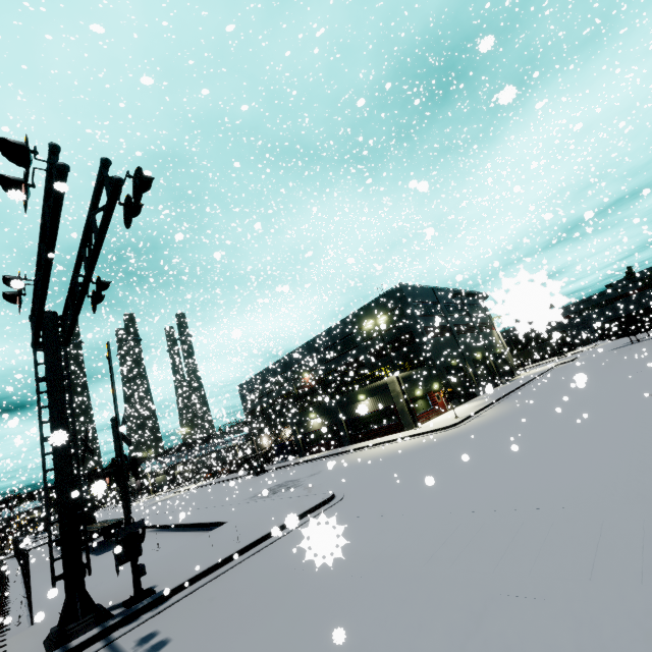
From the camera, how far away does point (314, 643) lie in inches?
206

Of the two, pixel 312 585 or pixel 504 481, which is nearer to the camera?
pixel 312 585

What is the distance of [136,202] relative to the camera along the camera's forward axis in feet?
21.2

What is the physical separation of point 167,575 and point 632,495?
12.9 meters

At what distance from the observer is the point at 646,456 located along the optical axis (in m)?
7.84

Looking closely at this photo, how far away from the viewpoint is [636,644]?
3.46m

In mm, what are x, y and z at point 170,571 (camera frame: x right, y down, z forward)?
(-5242, 8267, 11000)

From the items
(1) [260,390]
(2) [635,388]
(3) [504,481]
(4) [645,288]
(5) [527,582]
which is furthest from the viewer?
(4) [645,288]

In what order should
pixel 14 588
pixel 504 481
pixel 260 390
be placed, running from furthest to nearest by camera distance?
pixel 260 390
pixel 14 588
pixel 504 481

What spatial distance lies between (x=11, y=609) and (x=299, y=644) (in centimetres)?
1622

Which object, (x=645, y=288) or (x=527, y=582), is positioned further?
(x=645, y=288)

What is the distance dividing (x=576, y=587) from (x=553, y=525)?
1.98 metres

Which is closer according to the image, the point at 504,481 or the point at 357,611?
the point at 357,611

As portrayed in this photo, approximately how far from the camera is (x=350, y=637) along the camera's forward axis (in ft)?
16.7

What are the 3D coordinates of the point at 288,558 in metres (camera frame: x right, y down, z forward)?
(-1.05, 6.58, 9.21)

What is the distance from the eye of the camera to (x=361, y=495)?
13.3 m

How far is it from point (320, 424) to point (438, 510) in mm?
28665

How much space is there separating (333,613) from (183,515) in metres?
4.87

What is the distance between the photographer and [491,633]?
4242 mm

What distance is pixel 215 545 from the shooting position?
12.3 m

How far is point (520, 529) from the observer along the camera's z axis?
654cm

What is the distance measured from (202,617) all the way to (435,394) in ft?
96.2

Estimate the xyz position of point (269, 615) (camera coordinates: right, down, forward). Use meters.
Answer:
(-1.14, 5.83, 6.55)
